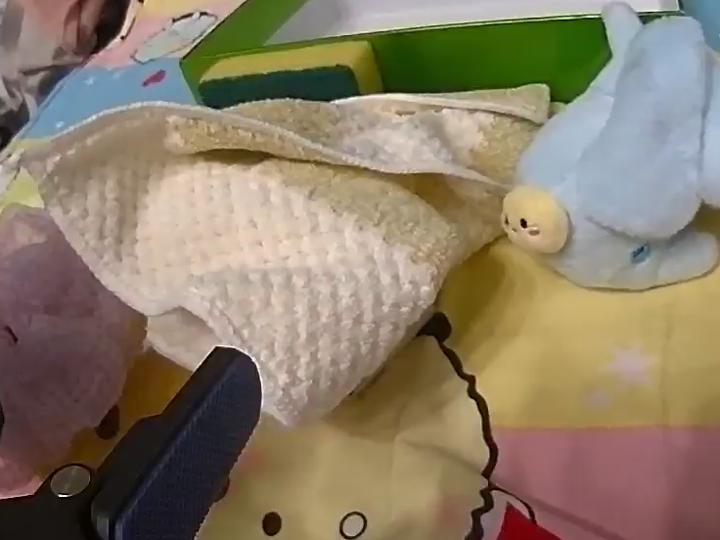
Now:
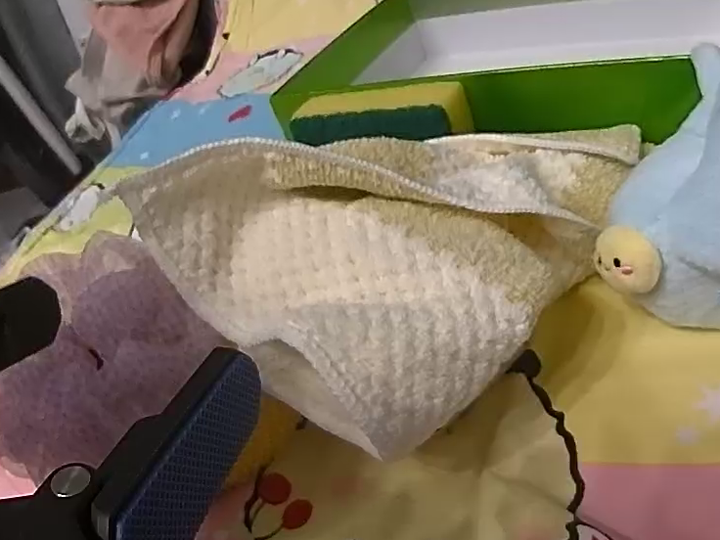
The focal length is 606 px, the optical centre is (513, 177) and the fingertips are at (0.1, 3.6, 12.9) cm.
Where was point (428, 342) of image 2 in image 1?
[332, 306]
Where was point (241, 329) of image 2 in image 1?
[146, 298]
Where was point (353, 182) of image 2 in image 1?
[255, 144]
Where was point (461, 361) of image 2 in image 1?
[365, 325]
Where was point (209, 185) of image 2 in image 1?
[112, 151]
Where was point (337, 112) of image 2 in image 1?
[244, 73]
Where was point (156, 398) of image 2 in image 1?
[70, 377]
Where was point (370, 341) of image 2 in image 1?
[272, 307]
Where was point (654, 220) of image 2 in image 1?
[562, 180]
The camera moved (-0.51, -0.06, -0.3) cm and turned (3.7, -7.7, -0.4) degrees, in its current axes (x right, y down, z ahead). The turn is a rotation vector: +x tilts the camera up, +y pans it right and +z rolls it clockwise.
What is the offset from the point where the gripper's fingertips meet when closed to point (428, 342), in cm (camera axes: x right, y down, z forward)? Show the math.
Same point in image 1: (332, 306)
Lens distortion: too large to triangulate
Depth ≈ 16.2 cm
Right of the camera ≈ -2.4 cm
Down from the camera ≈ 4.6 cm
From the fingertips = (right, down, depth) - fingertips = (-2.4, 4.6, 16.2) - (0.1, 3.6, 12.9) = (-2.5, 1.0, 3.3) cm
Is that point where the fingertips would close? no
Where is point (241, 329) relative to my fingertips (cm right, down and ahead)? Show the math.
Same point in image 1: (146, 298)
Lens distortion: too large to triangulate
Depth ≈ 16.7 cm
Right of the camera ≈ -8.3 cm
Down from the camera ≈ 4.6 cm
From the fingertips = (right, down, depth) - fingertips = (-8.3, 4.6, 16.7) - (0.1, 3.6, 12.9) = (-8.4, 1.0, 3.8) cm
Is that point where the fingertips would close? no
